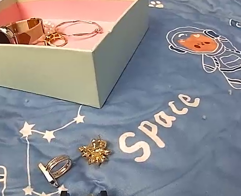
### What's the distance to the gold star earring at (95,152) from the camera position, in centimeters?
It's roughly 13.6 centimeters from the lens.

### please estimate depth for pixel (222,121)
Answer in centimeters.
Approximately 15.2 centimeters.

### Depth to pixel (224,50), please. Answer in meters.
Roughly 0.225 meters.

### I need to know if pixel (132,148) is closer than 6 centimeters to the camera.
no

